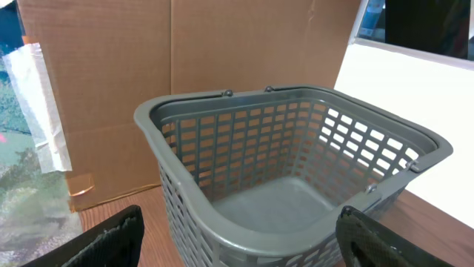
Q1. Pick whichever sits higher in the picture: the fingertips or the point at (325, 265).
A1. the fingertips

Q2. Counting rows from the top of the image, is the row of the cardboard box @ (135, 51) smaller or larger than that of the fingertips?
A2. smaller

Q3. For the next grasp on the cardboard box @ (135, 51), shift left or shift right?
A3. left

